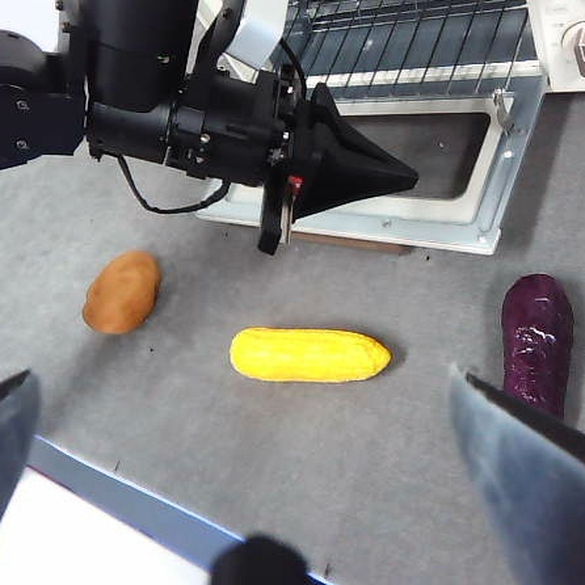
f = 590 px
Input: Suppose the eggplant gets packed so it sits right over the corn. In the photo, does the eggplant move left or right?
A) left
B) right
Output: A
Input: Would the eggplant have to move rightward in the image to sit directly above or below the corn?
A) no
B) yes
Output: A
